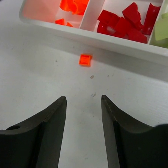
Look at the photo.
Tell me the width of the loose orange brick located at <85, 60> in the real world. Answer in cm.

1.8 centimetres

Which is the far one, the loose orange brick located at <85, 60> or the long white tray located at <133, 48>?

the loose orange brick

